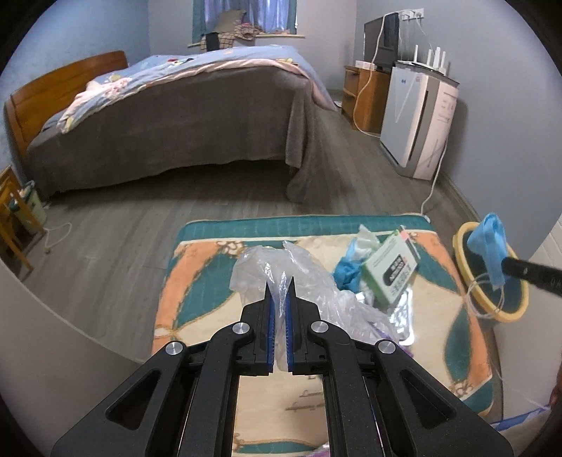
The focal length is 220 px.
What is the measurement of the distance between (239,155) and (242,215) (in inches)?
8.73

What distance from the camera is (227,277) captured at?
0.321m

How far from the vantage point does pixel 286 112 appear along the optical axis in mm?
621

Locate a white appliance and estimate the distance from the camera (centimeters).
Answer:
(418, 120), 77.5 centimeters

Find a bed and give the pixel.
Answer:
(176, 116)

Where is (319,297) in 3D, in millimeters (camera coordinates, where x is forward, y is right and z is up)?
(119, 22, -37)

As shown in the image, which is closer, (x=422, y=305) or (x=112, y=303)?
(x=422, y=305)

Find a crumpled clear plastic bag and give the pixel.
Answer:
(281, 271)

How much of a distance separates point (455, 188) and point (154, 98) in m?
1.436

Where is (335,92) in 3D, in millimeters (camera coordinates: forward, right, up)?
(2564, 773, 2007)

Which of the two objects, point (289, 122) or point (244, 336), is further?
point (289, 122)

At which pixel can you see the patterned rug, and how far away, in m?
[197, 281], 0.311 m

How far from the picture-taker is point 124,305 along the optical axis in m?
0.494

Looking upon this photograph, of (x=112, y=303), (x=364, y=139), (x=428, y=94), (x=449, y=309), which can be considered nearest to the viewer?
(x=449, y=309)

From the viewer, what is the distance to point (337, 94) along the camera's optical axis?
2488mm

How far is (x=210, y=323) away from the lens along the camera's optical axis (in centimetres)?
26.8

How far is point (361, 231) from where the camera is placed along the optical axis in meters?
0.300

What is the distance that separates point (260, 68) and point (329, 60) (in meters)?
2.708

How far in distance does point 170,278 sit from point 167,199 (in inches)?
25.35

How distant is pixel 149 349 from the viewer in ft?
1.372

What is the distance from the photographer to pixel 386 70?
1.086 m
